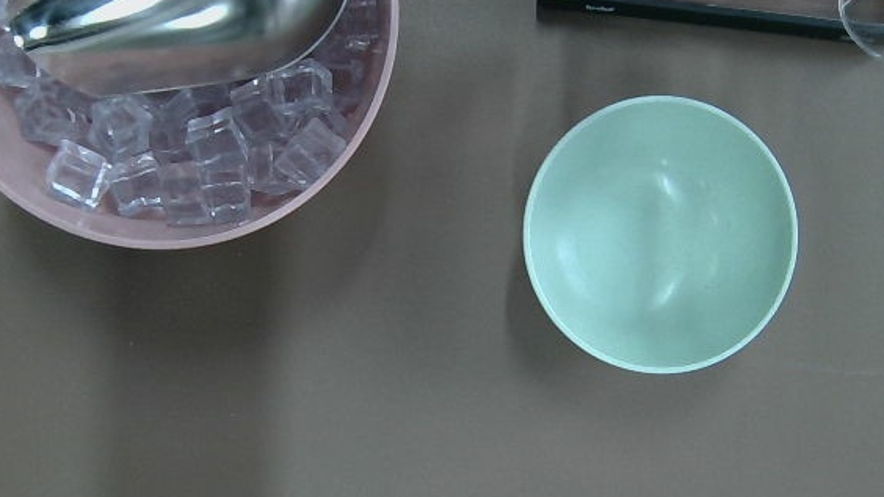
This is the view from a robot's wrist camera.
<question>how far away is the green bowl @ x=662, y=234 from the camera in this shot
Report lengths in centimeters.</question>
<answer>40.2 centimeters</answer>
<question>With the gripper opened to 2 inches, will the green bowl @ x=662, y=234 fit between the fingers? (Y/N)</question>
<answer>N</answer>
